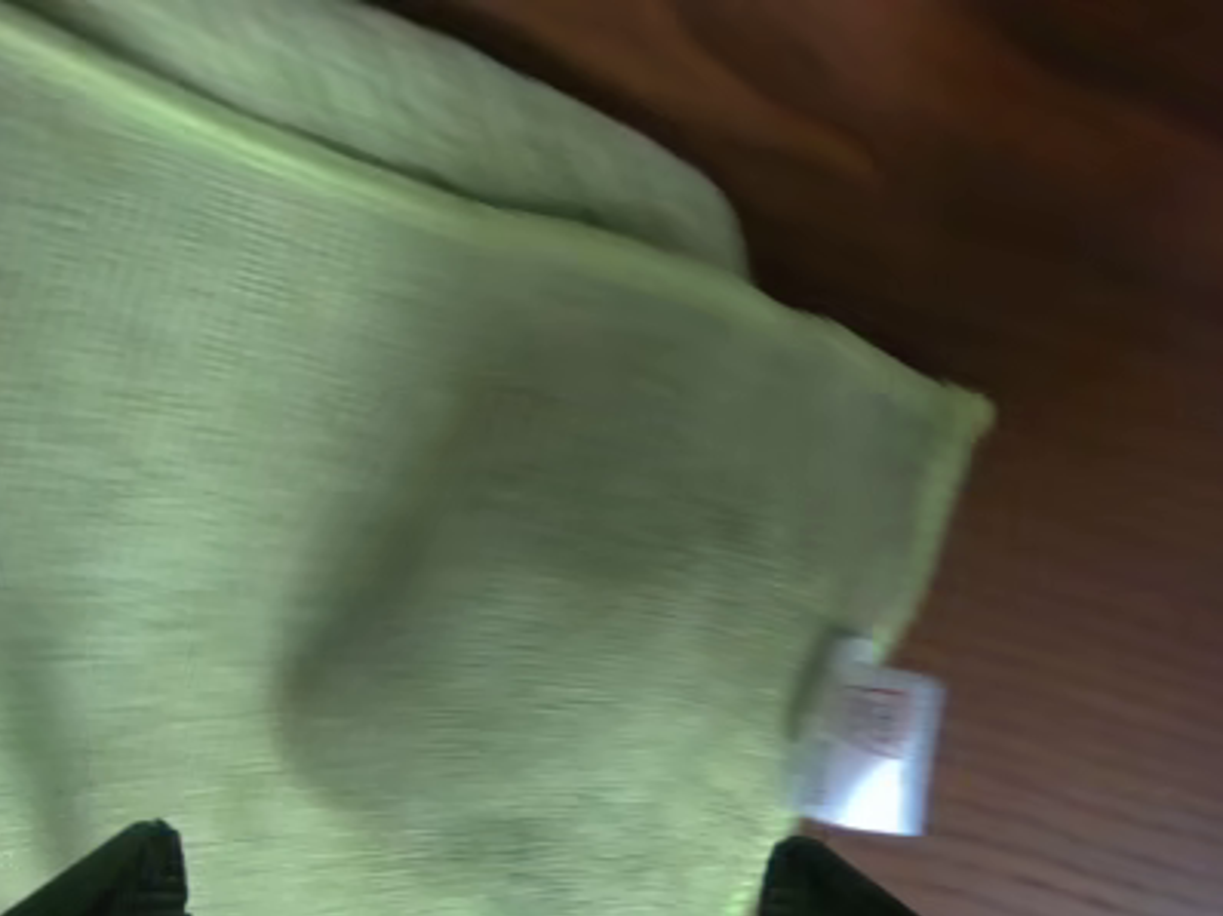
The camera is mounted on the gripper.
Input: Estimate depth: the cloth. Measure in mm.
Output: 138 mm.
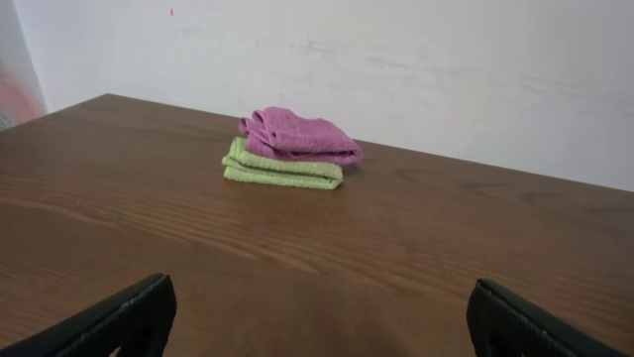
Input: Estimate depth: the purple towel. Measure in mm.
Output: 420 mm.
